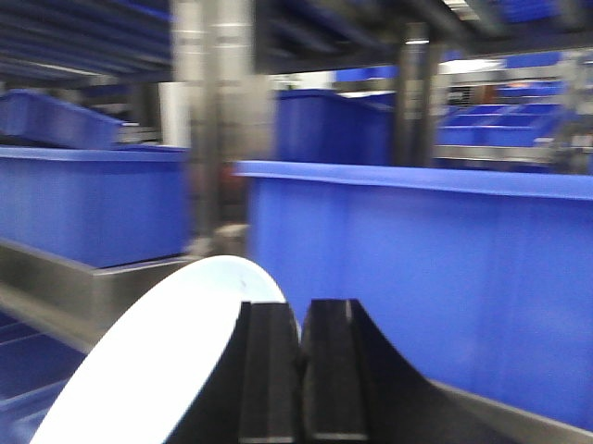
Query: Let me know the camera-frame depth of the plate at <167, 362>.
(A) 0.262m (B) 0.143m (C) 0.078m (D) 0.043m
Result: (A)
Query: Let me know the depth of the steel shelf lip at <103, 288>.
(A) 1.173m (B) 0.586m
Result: (B)
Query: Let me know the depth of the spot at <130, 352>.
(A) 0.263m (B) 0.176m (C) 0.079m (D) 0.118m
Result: (A)
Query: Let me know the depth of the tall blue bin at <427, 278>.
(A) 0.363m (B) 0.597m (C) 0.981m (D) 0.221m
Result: (A)
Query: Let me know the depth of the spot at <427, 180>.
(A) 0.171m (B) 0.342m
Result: (B)
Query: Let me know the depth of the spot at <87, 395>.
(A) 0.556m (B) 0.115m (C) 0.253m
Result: (C)
